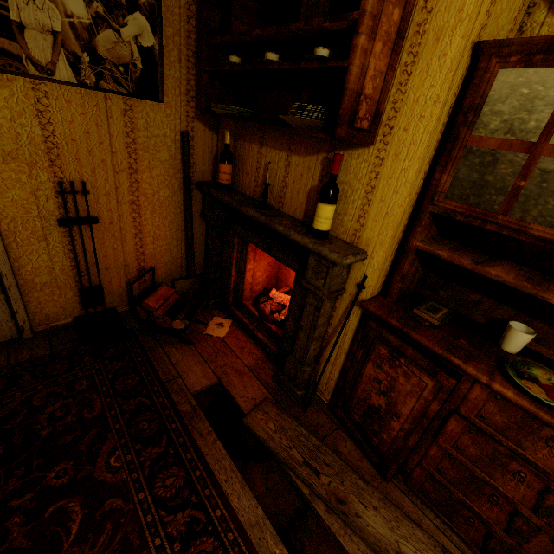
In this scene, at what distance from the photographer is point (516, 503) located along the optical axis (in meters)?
1.24

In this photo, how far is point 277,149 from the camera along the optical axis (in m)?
1.98

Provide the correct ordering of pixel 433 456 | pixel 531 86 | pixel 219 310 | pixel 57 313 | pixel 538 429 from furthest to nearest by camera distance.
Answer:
pixel 219 310, pixel 57 313, pixel 433 456, pixel 538 429, pixel 531 86

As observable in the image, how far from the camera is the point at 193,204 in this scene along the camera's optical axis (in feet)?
8.68

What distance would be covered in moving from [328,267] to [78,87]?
1.96m

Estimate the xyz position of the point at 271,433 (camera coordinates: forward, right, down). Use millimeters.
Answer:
(1796, -36, 1013)

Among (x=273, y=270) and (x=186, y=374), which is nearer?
(x=186, y=374)

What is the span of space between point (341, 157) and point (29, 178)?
200cm

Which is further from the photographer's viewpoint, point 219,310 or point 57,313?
point 219,310

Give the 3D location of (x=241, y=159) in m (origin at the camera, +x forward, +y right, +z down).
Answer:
(2.31, -0.30, -0.98)

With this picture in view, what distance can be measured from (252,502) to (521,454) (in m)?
1.30

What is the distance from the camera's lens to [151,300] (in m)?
2.40

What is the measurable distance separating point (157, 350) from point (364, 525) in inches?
71.9

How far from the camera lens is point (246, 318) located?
273 centimetres

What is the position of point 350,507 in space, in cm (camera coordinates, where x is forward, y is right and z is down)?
(150, 40, 125)

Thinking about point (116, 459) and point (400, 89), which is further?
point (116, 459)

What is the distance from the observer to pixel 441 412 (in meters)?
1.43

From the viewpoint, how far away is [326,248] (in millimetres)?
1549

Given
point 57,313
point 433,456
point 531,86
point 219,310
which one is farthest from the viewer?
point 219,310

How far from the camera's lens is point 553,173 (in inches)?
40.8

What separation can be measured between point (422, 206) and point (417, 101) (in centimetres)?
48

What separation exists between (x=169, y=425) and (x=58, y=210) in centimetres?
170

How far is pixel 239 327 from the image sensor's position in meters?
2.73
